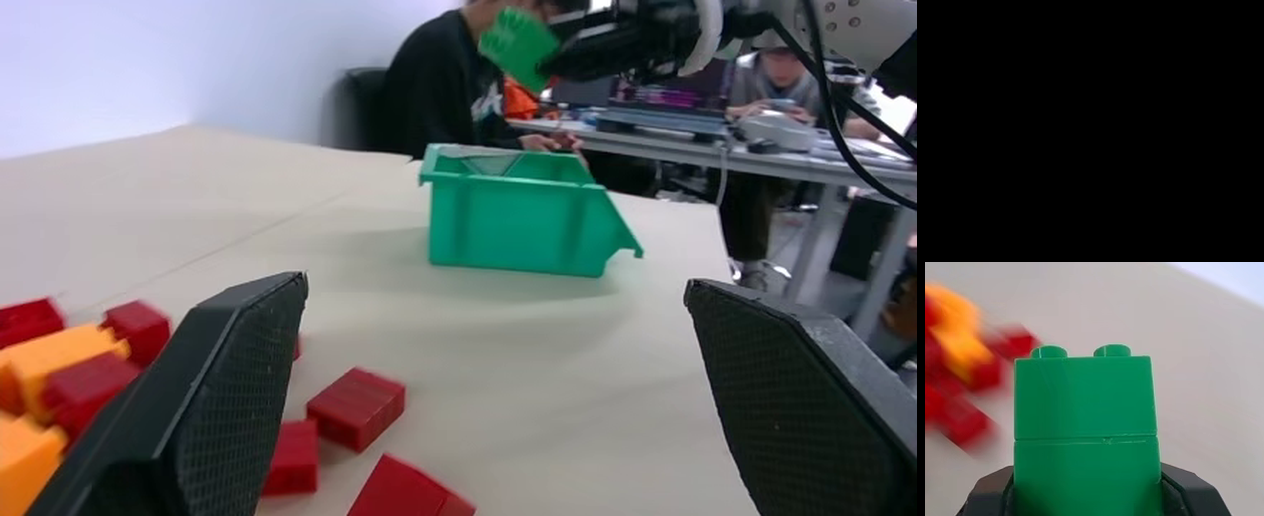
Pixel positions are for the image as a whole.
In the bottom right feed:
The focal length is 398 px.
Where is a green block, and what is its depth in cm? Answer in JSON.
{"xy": [1086, 444], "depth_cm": 8.8}
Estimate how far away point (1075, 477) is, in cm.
8.7
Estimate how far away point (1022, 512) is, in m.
0.086
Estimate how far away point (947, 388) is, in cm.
34.0
